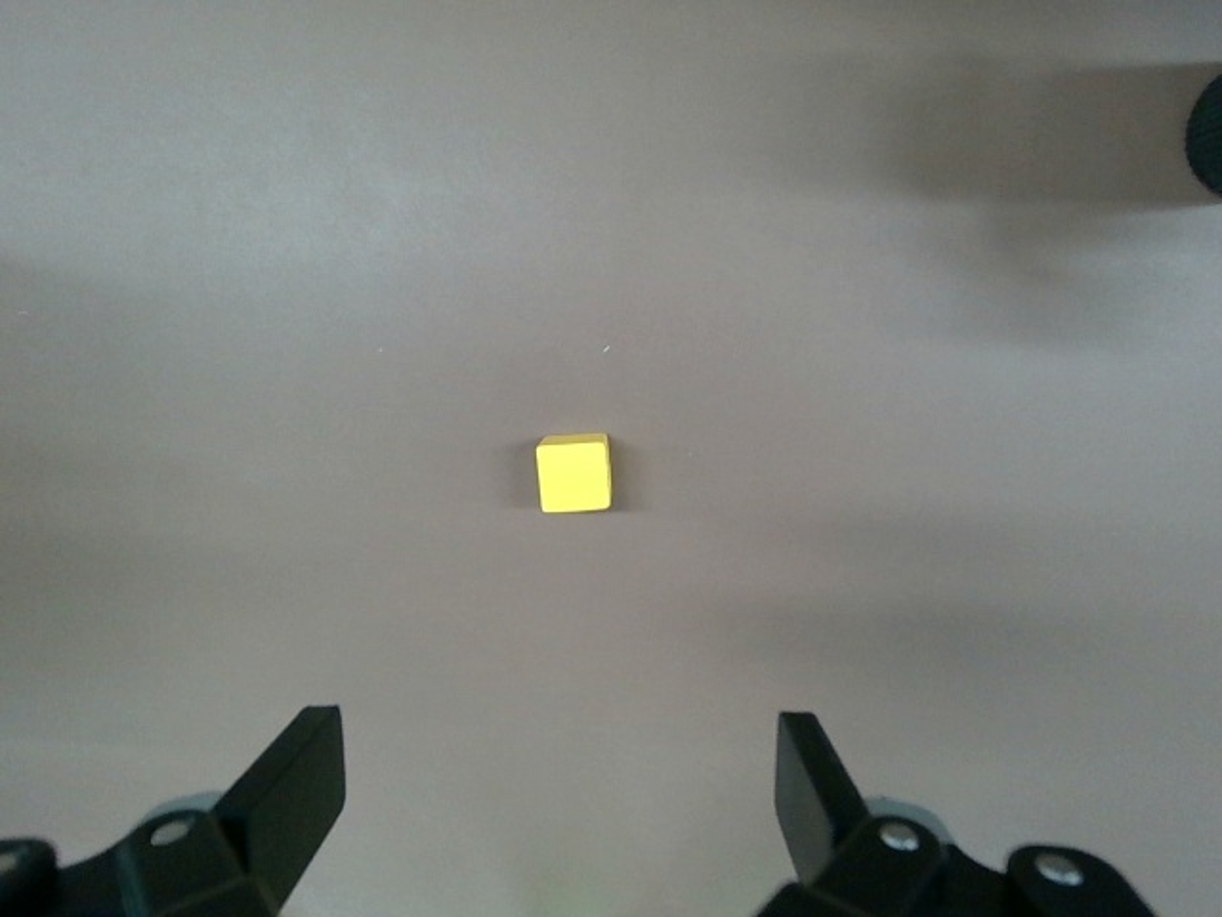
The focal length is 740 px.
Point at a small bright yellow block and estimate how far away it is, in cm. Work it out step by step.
Pixel: (575, 463)
Endpoints: (571, 436), (576, 511)
Size in the image = sqrt((576 - 571)**2 + (511 - 436)**2) = 75 px
Actual size ~ 5.3 cm
Depth = focal length * actual size / size in the image = 740 * 5.3 / 75 = 52.3 cm
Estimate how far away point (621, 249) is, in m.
0.545
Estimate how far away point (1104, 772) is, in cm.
61.2
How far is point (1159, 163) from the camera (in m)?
0.526
